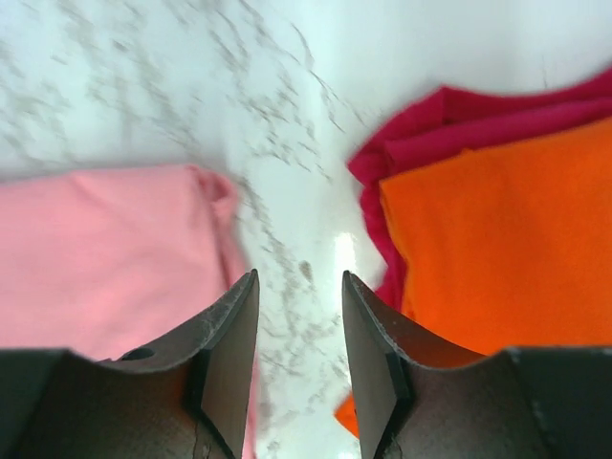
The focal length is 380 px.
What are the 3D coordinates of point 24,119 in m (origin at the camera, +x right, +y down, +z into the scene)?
(-0.174, -0.069, 0.230)

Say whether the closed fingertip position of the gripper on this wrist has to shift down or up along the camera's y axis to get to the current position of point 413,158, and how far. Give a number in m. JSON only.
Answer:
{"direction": "up", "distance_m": 0.061}

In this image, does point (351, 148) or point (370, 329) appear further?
point (351, 148)

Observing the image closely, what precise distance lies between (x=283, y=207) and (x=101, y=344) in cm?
14.4

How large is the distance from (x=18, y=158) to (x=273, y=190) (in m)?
0.162

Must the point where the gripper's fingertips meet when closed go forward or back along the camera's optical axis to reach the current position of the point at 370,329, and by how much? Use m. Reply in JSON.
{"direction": "back", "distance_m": 0.059}

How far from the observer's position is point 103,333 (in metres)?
0.233

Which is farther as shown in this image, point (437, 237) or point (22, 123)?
point (22, 123)

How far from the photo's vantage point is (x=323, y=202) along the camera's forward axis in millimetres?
245

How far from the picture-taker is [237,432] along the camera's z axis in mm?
101

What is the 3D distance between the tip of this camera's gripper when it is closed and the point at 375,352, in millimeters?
71

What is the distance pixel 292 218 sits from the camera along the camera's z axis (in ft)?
0.808

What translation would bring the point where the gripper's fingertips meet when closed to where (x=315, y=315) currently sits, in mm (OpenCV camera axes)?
(9, 38, 109)

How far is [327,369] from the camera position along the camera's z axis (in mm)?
265

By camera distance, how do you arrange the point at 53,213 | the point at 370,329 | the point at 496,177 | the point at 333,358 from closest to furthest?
1. the point at 370,329
2. the point at 496,177
3. the point at 53,213
4. the point at 333,358

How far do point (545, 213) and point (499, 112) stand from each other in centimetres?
7.1

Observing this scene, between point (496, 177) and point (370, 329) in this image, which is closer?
point (370, 329)

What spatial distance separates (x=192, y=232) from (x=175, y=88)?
3.55 inches

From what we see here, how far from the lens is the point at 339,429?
27.3 centimetres

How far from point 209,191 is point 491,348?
0.577 feet

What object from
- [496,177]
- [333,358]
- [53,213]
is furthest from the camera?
[333,358]

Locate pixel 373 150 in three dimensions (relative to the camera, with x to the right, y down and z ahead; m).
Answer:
(0.042, -0.049, 0.229)

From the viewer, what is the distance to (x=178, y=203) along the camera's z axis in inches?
8.60

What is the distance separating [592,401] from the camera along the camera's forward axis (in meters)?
0.031

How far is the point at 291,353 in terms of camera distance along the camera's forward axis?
262 millimetres

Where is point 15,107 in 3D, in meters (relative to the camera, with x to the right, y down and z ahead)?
(-0.178, -0.076, 0.228)

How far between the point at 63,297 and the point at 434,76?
0.271 meters
